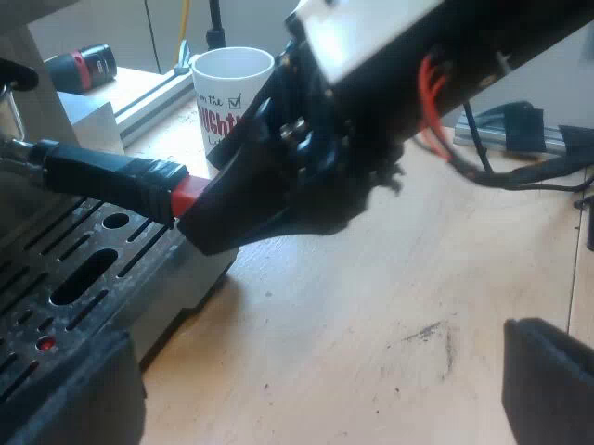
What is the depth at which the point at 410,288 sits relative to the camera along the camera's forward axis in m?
0.437

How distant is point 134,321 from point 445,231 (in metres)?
0.275

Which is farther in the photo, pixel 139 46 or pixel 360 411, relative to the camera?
pixel 139 46

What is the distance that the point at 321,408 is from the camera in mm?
355

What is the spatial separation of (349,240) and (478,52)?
298 millimetres

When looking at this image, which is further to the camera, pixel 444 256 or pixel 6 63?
pixel 444 256

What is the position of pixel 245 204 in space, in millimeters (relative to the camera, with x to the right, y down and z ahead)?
(-25, -14, 241)

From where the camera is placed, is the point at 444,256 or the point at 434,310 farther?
the point at 444,256

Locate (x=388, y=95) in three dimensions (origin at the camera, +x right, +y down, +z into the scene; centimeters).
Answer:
(3.1, -5.2, 20.7)

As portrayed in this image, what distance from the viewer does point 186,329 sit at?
1.337 ft

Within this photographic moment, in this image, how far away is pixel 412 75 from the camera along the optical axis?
201 millimetres

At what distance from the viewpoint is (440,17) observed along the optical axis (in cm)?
18.8

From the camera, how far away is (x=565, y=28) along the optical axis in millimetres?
191

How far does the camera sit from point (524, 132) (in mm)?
592

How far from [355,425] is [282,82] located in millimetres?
217

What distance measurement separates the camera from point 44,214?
1.385 ft

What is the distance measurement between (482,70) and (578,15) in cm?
3.5

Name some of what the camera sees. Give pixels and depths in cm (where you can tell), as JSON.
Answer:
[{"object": "white paper mug", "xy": [230, 88], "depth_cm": 52.3}, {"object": "dark handle", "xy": [102, 171], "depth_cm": 28.5}, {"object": "drip tray", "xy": [74, 278], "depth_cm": 37.2}, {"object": "red band", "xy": [83, 65]}, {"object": "rail", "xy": [554, 143], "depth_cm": 58.6}]
